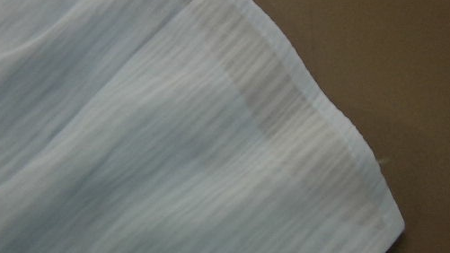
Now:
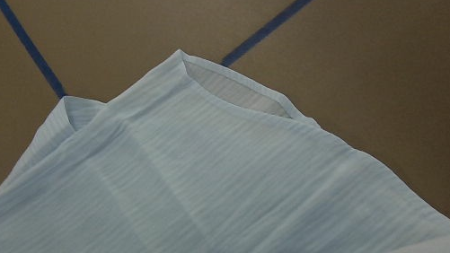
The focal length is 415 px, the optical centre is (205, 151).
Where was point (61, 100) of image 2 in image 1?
out of view
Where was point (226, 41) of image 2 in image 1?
out of view
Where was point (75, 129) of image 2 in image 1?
out of view
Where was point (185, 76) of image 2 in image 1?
out of view
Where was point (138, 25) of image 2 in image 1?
out of view
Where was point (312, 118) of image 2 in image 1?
out of view
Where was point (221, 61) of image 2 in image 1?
out of view
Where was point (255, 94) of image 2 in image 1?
out of view
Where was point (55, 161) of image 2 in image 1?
out of view
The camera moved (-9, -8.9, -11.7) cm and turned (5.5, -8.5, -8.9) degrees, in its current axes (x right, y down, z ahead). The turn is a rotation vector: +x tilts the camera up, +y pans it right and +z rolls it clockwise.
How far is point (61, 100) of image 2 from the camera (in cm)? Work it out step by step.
In image 1: out of view, so can't triangulate
Depth by eye ≈ 39.7 cm
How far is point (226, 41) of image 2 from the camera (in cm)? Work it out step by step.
In image 1: out of view, so can't triangulate
Depth by eye ≈ 37.9 cm
